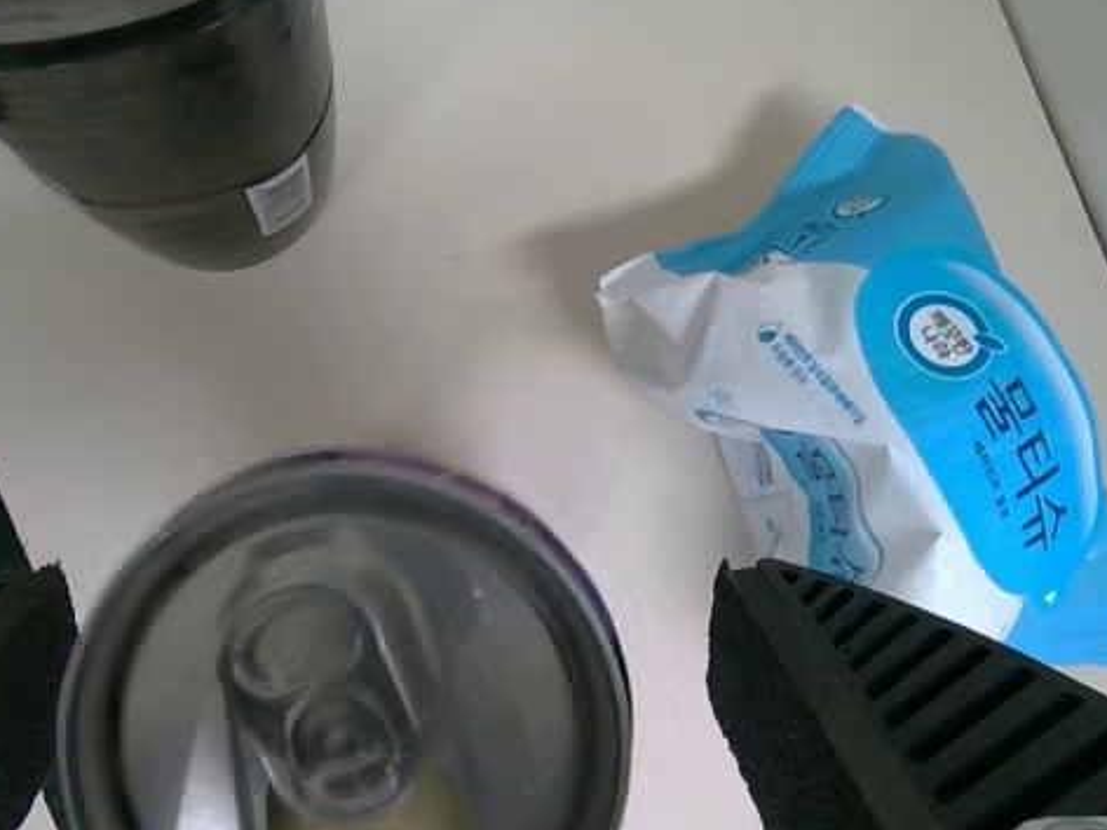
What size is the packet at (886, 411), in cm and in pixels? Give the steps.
Real size ≈ 13.2 cm
Edges: (754, 221), (1061, 661)
Apparent size = √((1061 - 754)² + (661 - 221)²) = 537 px
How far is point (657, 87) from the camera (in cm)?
24.8
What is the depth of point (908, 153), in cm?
21.2
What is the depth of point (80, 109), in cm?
13.9
